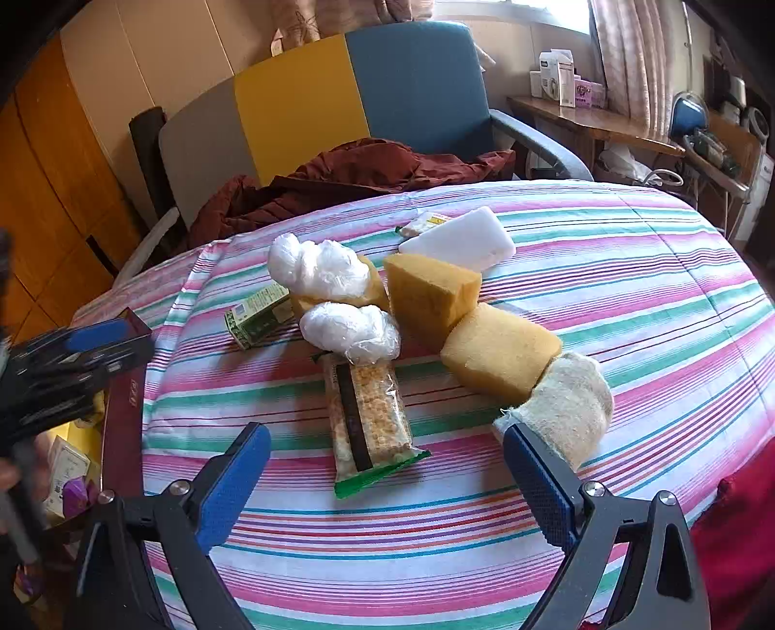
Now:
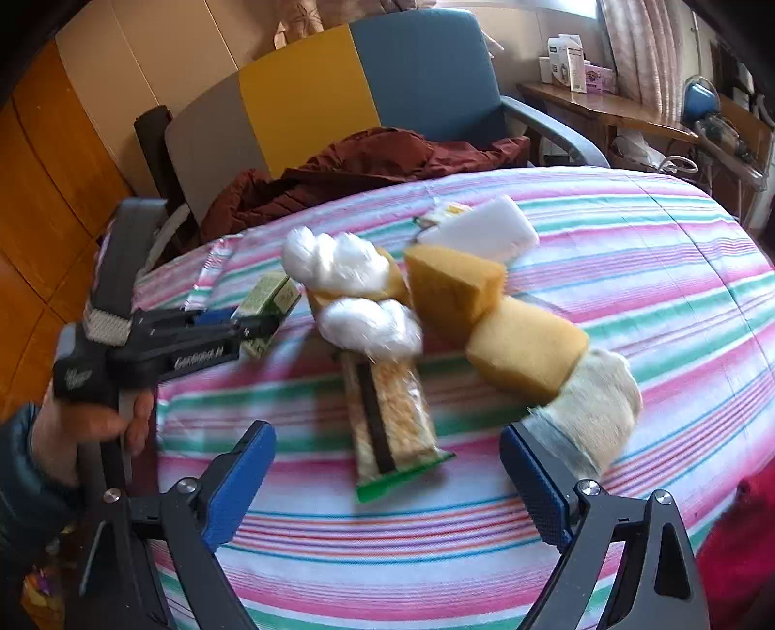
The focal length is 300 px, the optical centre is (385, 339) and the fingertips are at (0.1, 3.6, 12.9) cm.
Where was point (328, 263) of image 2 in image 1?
[312, 269]
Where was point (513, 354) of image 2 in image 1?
[486, 357]
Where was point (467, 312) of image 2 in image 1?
[443, 317]
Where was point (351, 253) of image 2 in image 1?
[334, 260]
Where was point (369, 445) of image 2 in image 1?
[347, 443]
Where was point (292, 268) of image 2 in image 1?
[277, 273]
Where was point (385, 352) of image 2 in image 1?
[364, 354]
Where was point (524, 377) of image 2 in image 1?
[497, 379]
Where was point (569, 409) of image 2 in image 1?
[541, 410]
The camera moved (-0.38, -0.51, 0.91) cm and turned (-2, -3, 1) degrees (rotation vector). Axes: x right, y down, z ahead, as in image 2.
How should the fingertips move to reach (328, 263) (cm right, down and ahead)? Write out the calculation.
Match in image 1: (312, 269)
Lens distortion: small
Without the rotation = (312, 269) rotated by (2, 3, -1) degrees = (327, 260)
Parallax in y = 260 − 263 = -3 px, too small to triangulate
Estimated depth ≈ 19.3 cm
Right of the camera ≈ -3.8 cm
Down from the camera ≈ -5.1 cm
Offset = (right, down, depth) − fingertips = (-3.8, -5.1, 19.3) − (0.1, 3.6, 12.9) = (-3.9, -8.7, 6.4) cm
If I closed now, would that point be between the fingertips? no
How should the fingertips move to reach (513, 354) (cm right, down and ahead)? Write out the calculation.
Match in image 1: (486, 357)
Lens distortion: small
Without the rotation = (486, 357) rotated by (2, 3, -1) degrees = (504, 345)
Parallax in x = 504 − 513 = -9 px, too small to triangulate
Estimated depth ≈ 16.6 cm
Right of the camera ≈ 7.6 cm
Down from the camera ≈ 0.8 cm
Offset = (right, down, depth) − fingertips = (7.6, 0.8, 16.6) − (0.1, 3.6, 12.9) = (7.5, -2.8, 3.7) cm
If I closed now, would that point be between the fingertips? no
